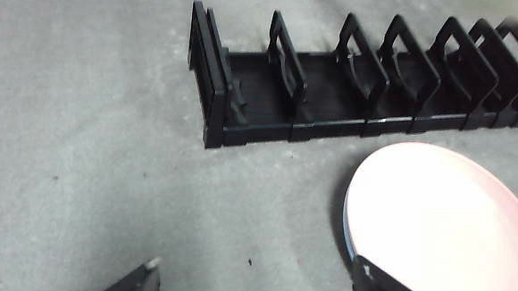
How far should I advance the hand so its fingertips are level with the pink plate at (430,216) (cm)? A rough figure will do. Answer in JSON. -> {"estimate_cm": 26}
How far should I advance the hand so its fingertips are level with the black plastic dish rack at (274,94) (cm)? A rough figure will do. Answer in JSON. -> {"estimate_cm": 34}
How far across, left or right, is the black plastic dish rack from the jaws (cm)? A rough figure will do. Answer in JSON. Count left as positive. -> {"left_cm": -2}
